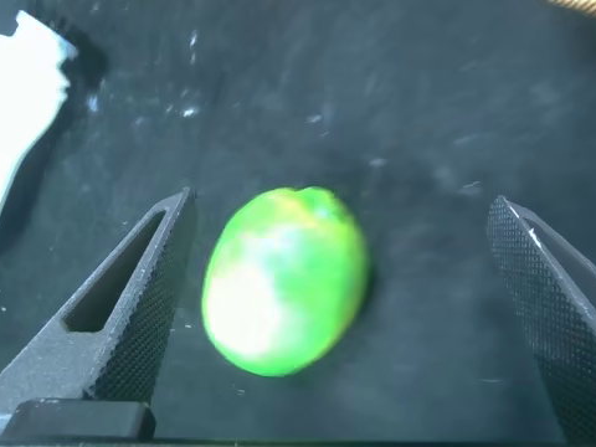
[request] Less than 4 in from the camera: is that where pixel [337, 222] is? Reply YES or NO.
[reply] NO
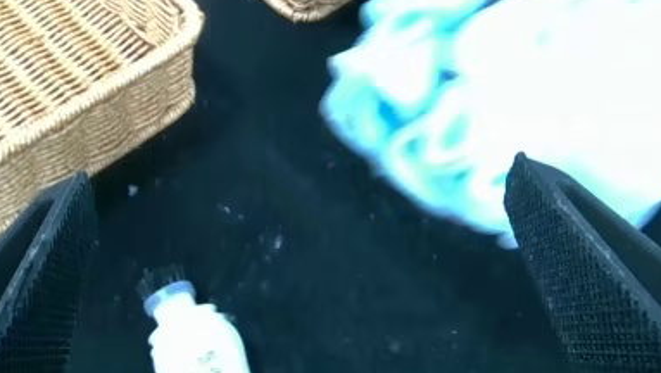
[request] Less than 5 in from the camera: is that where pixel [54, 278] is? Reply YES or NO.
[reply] YES
